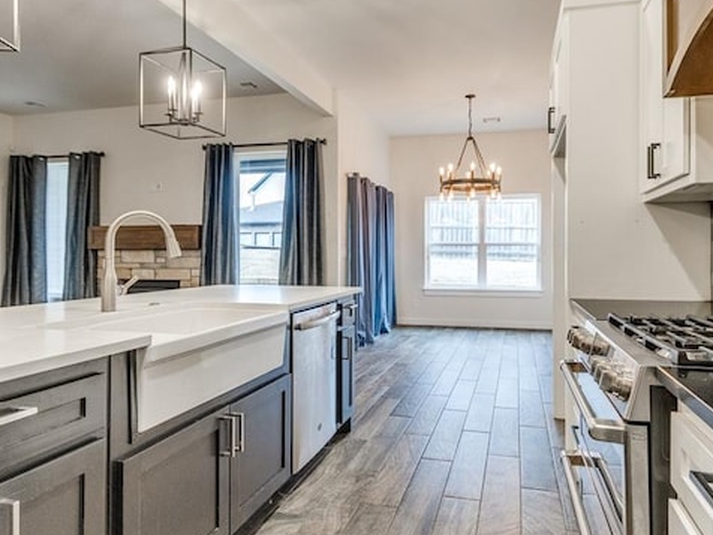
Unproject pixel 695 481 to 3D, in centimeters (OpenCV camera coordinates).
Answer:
(67, 42, 91)

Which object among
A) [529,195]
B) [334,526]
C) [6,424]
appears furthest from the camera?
[529,195]

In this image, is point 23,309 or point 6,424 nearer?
point 6,424

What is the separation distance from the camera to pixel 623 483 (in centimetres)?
116

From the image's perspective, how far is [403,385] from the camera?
13.6ft

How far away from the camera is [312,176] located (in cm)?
518

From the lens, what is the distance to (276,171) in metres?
5.63

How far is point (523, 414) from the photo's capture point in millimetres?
3366

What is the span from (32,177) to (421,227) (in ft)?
16.9

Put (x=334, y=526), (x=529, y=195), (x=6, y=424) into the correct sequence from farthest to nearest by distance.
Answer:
1. (x=529, y=195)
2. (x=334, y=526)
3. (x=6, y=424)

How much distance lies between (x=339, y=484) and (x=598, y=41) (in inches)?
102

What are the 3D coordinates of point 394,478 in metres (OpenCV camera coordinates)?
(0.21, 1.08, 2.53)

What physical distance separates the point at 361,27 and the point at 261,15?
764 mm

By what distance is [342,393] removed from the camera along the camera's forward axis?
2.97m

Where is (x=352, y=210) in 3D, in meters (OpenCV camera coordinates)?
(-0.03, -0.66, 5.49)

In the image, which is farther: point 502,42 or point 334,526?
point 502,42

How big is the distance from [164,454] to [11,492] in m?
0.47

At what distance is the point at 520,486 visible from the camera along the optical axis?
2.39 m

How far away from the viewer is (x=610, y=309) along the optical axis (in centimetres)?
199

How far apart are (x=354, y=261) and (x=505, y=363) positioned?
1.98 metres

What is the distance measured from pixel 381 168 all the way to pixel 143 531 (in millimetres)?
6012

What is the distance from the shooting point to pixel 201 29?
3126 mm

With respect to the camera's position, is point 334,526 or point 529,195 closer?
point 334,526
